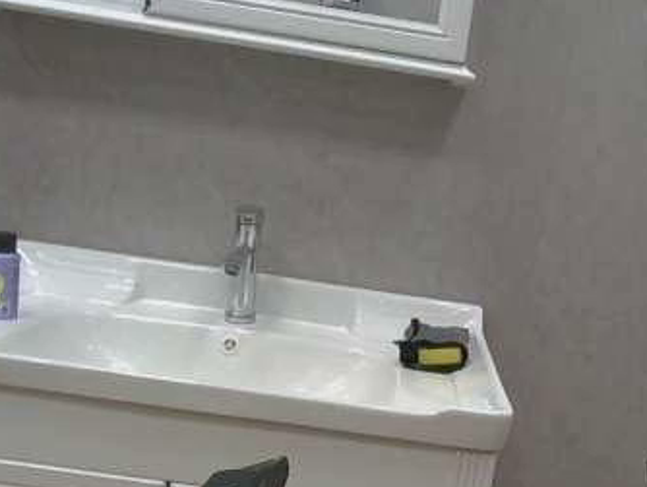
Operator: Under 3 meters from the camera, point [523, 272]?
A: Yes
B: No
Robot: A: Yes
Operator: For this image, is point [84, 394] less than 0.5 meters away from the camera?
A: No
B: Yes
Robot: A: No
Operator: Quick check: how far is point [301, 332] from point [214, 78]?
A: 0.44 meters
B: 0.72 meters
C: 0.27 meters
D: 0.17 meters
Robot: A: 0.44 meters
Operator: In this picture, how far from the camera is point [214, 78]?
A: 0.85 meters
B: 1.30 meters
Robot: B: 1.30 meters
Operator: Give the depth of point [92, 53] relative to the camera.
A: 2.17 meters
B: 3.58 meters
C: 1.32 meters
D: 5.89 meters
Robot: C: 1.32 meters
